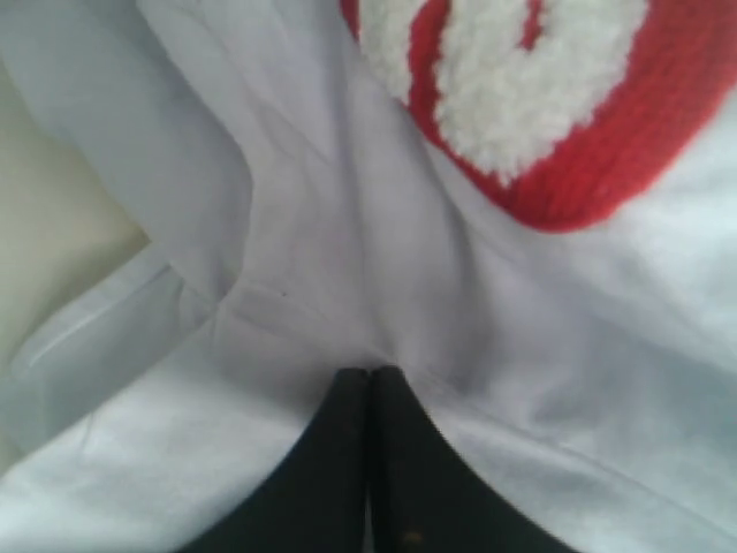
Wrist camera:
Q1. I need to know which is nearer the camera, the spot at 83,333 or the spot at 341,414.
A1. That's the spot at 341,414.

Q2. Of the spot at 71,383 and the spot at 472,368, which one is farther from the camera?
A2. The spot at 71,383 is the more distant one.

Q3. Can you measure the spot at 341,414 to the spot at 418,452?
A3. About 0.016 meters.

